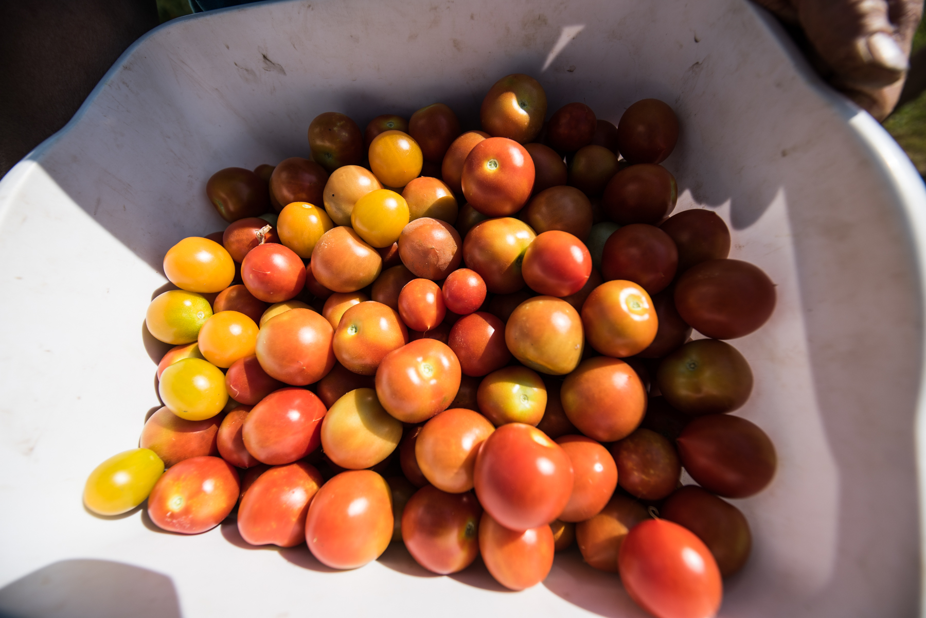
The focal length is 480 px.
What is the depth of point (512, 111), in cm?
22.0
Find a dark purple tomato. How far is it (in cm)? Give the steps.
Pixel: (728, 455)
Edges: (680, 436), (773, 475)
Size in the image = √((773 − 680)² + (475 − 436)²) = 101 px
Physical size ≈ 3.6 cm
Distance from the camera = focal length × physical size / size in the image = 480 × 3.6 / 101 = 17.1 cm
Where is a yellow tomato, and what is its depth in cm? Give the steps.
Pixel: (122, 482)
Edges: (87, 505), (158, 457)
Size in the image = √((158 − 87)² + (505 − 457)²) = 86 px
Physical size ≈ 3.3 cm
Distance from the camera = focal length × physical size / size in the image = 480 × 3.3 / 86 = 18.4 cm
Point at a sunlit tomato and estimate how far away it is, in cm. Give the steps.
Pixel: (522, 477)
Edges: (503, 425), (541, 525)
Size in the image = √((541 − 503)² + (525 − 425)²) = 107 px
Physical size ≈ 3.4 cm
Distance from the camera = focal length × physical size / size in the image = 480 × 3.4 / 107 = 15.3 cm
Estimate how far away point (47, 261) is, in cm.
19.6
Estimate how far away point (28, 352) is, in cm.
18.5
